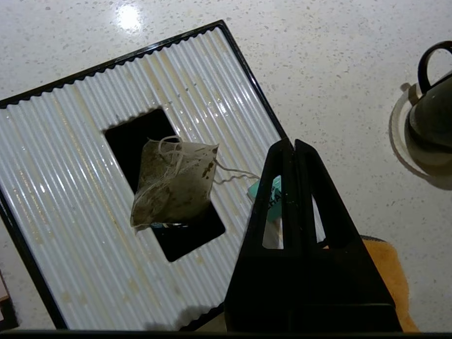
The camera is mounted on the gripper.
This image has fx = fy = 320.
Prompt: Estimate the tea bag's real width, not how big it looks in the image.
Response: 3.4 cm

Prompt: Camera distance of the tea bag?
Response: 14.0 cm

